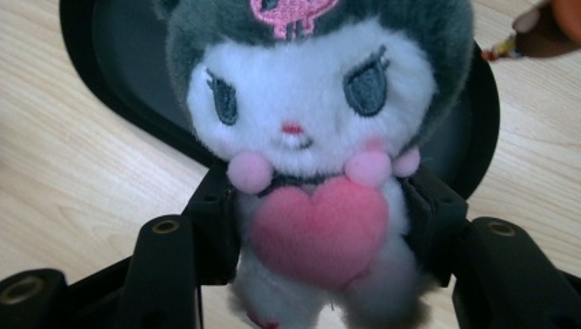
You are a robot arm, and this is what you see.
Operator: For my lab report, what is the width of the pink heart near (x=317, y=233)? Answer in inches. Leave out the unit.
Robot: 1.2
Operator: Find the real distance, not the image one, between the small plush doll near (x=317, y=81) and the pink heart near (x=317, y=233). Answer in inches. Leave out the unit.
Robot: 1.4
